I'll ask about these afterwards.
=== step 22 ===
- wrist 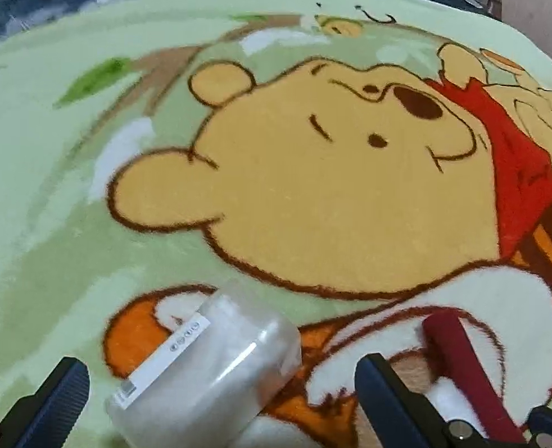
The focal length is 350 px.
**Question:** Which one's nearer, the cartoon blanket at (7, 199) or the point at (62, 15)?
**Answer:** the cartoon blanket at (7, 199)

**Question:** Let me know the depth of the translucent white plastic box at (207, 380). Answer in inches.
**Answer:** approximately 4.5 inches

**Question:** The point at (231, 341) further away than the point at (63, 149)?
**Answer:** no

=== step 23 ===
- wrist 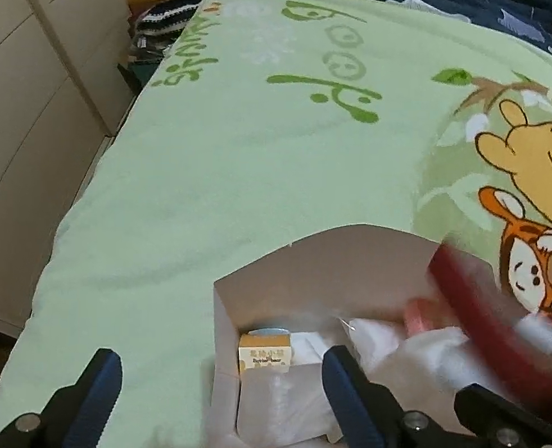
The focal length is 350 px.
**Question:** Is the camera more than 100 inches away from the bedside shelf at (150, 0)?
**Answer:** no

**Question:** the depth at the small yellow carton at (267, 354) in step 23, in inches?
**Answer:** approximately 10.8 inches

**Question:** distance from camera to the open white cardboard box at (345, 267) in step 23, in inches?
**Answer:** approximately 9.7 inches

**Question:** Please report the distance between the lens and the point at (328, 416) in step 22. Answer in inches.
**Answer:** approximately 6.2 inches

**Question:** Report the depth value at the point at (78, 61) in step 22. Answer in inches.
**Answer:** approximately 13.7 inches

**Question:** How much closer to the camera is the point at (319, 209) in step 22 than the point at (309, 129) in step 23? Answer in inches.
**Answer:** 10.2 inches

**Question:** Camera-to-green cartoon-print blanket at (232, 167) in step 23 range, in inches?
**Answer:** approximately 17.9 inches

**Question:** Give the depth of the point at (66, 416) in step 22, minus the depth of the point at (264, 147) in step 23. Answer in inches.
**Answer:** -15.4 inches

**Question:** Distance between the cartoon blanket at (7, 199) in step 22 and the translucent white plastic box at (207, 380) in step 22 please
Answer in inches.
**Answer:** approximately 9.1 inches

